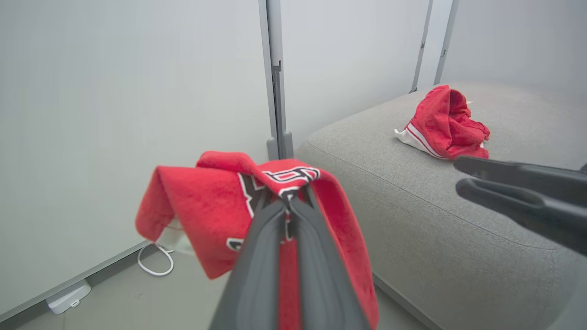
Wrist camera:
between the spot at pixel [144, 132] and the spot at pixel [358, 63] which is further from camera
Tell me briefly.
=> The spot at pixel [358, 63], by depth.
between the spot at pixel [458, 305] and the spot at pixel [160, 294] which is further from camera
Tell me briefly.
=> The spot at pixel [160, 294], by depth.
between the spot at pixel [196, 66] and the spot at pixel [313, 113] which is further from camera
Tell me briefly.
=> The spot at pixel [313, 113], by depth.
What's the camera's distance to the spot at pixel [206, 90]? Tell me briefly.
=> Its depth is about 612mm.
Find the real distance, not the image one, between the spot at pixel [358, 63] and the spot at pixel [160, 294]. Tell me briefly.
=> I'd say 1103mm.
